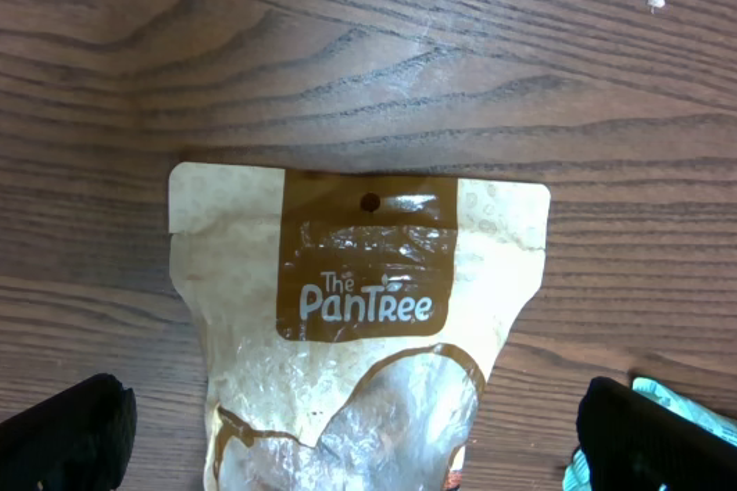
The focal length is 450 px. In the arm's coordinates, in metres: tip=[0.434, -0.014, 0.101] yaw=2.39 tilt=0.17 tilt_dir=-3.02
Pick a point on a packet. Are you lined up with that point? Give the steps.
Packet: pixel (357, 278)
Going straight down, the gripper lands at: (316, 263)
Offset right in the picture ≈ 0.015 m
Offset up in the picture ≈ -0.006 m
Picture right, in the arm's axes = (cos(yaw), sin(yaw)) = (cos(2.39), sin(2.39)) = (-0.731, 0.683)
Picture up, in the arm's axes = (-sin(yaw), cos(yaw)) = (-0.683, -0.731)
Move = offset right × picture right + offset up × picture up = 0.015 × (-0.731, 0.683) + (-0.006) × (-0.683, -0.731) = (-0.007, 0.015) m
New position = tip + move = (0.434, -0.014) + (-0.007, 0.015) = (0.427, 0.001) m
Length of the move = √((-0.007)² + 0.015²) = 0.017 m
Lined up (within 0.02 m)? 0.017 < 0.02, so yes
